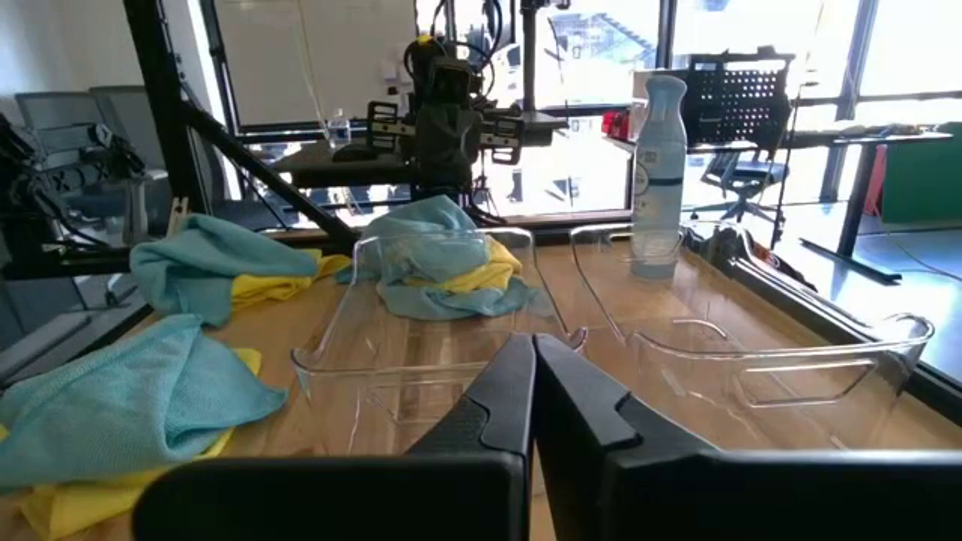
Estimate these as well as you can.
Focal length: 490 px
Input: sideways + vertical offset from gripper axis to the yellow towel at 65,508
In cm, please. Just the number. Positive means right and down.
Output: [-26.2, 17.6]
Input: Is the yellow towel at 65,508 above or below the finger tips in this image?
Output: below
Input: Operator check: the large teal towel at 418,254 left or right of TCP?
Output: left
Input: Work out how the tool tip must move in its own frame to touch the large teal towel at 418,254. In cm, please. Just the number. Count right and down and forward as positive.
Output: [-8.9, 11.6, 42.1]
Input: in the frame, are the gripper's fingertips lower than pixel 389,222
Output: yes
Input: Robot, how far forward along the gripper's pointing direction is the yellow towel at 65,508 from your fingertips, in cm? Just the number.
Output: 12.3
